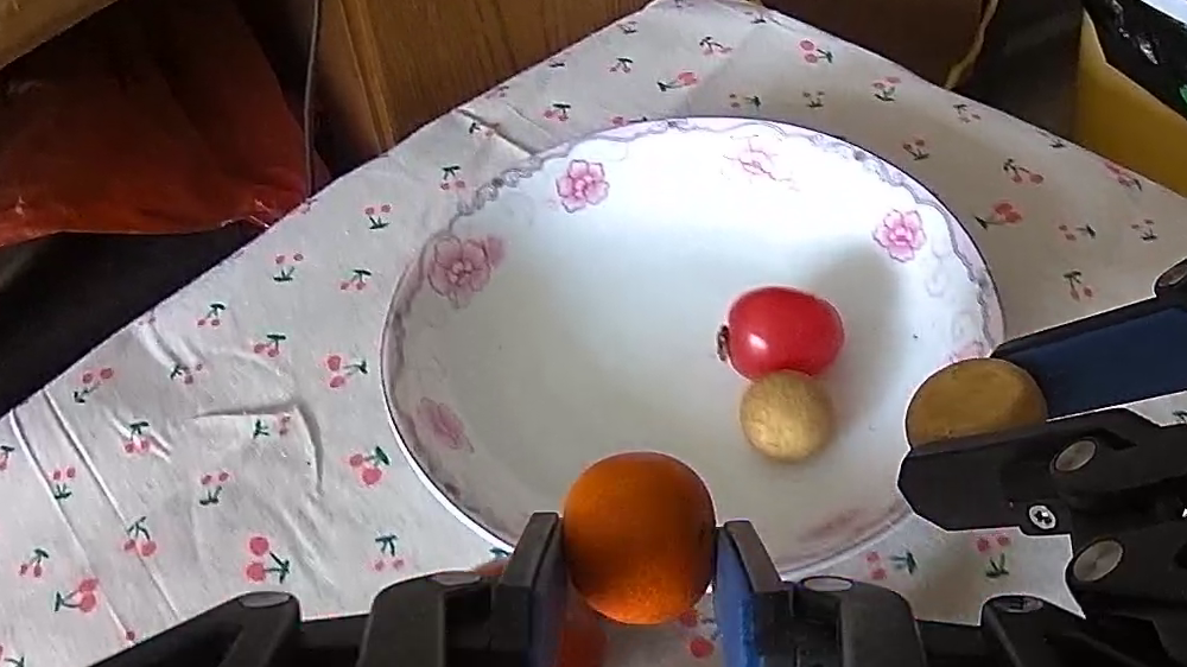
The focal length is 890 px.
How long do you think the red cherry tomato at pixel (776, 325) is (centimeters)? 3.6 cm
